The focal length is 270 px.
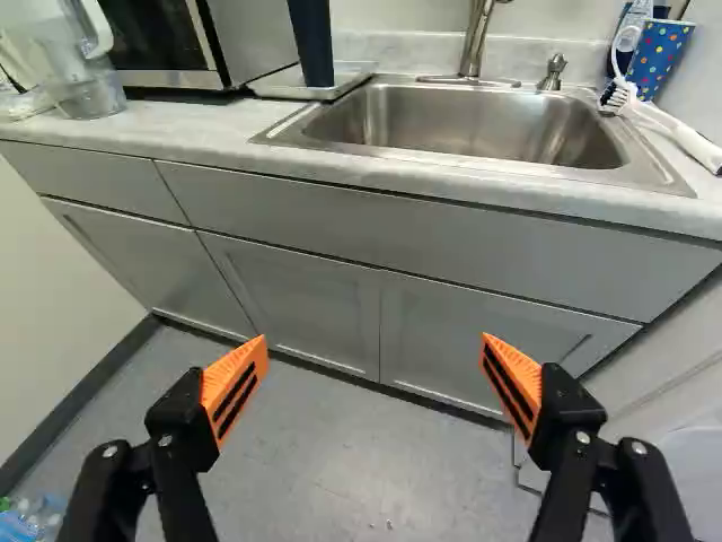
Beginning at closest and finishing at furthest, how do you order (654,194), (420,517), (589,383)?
(654,194)
(589,383)
(420,517)

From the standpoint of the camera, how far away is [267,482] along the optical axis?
83.2cm

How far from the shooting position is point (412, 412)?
3.179 ft

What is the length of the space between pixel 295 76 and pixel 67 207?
73.6 centimetres

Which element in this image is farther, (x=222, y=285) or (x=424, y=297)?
(x=222, y=285)

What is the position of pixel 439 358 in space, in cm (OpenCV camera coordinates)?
(18.0, 20.1, 71.3)

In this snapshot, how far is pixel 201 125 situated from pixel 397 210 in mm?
419

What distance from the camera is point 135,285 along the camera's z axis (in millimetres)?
1011

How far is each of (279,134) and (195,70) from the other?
11.87 inches

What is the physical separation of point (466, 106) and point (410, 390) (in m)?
0.850

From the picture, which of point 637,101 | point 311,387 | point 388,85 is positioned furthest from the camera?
point 311,387

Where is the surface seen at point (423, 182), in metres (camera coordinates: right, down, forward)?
(0.072, -0.138, 0.373)

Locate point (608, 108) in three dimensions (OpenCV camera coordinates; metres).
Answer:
(0.442, -0.323, 0.488)

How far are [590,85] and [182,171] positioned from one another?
0.968 m

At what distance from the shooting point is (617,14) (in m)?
0.587

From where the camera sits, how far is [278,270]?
2.086 ft

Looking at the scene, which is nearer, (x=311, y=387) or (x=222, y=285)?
(x=222, y=285)

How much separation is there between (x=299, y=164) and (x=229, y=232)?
0.271 meters

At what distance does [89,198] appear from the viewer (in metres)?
0.668

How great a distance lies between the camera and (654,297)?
0.390m

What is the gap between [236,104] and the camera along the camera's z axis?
601mm

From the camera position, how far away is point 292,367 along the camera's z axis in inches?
42.52

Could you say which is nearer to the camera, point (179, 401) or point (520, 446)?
point (179, 401)
